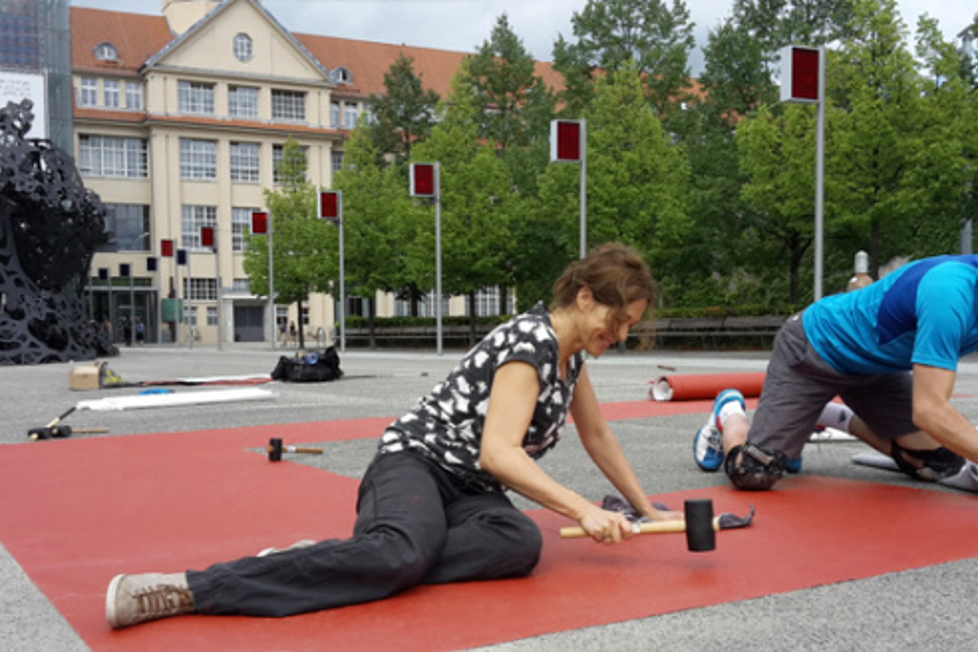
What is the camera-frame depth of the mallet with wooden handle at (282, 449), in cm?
722.3
